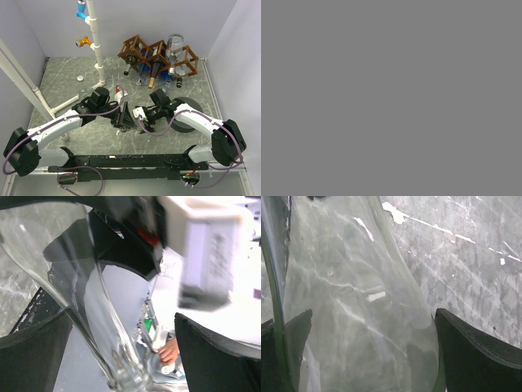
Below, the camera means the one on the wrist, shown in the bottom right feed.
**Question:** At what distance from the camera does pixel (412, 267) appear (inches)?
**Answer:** 10 inches

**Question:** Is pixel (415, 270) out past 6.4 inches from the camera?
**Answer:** yes

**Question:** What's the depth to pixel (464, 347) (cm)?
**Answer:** 10 centimetres

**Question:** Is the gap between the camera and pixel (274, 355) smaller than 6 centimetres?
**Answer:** no

